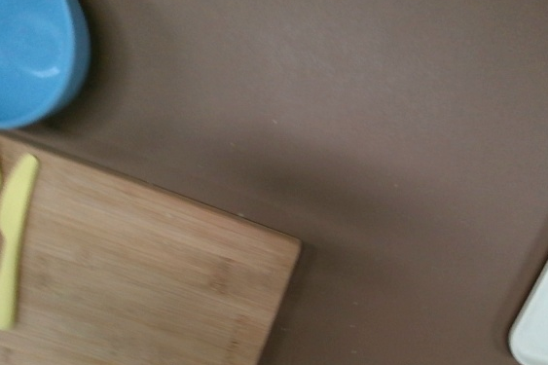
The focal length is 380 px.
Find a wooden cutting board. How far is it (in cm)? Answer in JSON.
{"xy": [142, 279], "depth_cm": 34.5}
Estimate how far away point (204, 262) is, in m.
0.338
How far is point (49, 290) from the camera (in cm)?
35.0
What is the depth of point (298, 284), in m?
0.358
